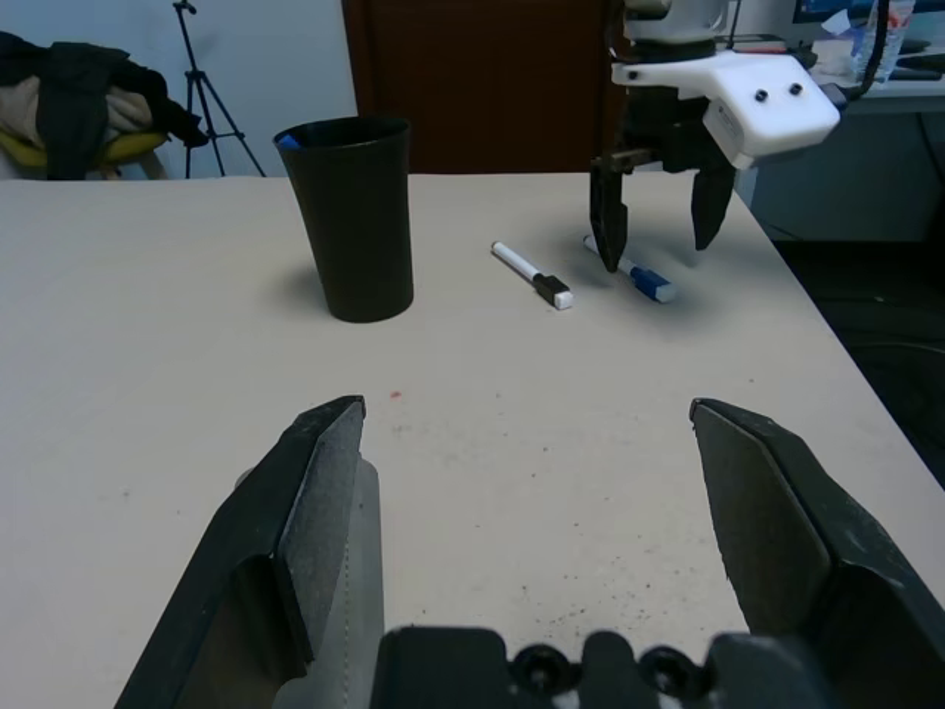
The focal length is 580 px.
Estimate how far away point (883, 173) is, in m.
1.837
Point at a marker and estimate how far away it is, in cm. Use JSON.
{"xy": [550, 287], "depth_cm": 38.7}
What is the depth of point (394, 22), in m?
1.887
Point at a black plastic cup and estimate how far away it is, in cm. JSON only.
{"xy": [346, 163], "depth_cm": 31.4}
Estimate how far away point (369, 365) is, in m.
0.340
